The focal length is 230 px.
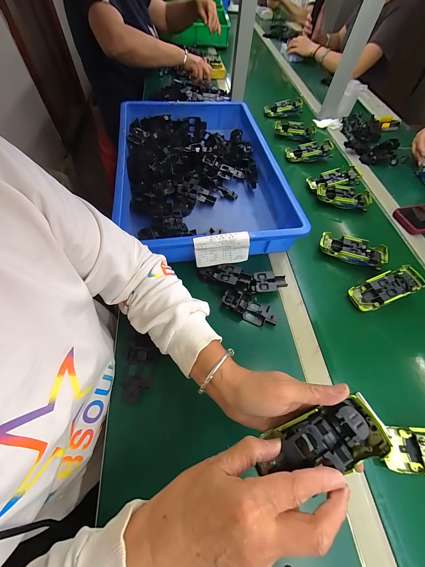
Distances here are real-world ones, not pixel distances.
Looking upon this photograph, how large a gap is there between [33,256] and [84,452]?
255mm

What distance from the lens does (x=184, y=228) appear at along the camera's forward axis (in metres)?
0.49

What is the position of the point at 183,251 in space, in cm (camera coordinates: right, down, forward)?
(-5.3, -6.0, 42.1)

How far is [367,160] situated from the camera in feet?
2.35

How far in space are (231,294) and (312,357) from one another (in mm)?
174

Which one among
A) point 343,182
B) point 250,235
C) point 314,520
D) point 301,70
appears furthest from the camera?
point 301,70

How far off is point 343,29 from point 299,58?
1.235 ft

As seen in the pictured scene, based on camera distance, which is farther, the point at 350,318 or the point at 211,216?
the point at 211,216

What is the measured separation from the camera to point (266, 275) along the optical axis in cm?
43.5

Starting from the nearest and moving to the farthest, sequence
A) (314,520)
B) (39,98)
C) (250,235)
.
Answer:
(314,520) < (250,235) < (39,98)

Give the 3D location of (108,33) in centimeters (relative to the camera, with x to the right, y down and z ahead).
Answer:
(-32.1, -77.4, 71.0)

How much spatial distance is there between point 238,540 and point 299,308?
33.7 cm

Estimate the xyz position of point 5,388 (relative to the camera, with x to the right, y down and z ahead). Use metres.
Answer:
(-0.163, 0.082, 0.180)

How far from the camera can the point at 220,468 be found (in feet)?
0.65

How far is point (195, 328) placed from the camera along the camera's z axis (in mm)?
288

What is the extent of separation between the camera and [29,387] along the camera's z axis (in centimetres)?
19.9

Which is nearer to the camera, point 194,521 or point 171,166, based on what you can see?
point 194,521

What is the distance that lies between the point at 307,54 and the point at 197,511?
1.74 metres

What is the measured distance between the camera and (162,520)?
181 mm

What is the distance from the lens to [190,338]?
280 millimetres

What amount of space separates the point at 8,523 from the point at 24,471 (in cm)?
5.7

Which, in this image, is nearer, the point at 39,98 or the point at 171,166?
the point at 171,166

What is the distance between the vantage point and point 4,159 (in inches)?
7.02
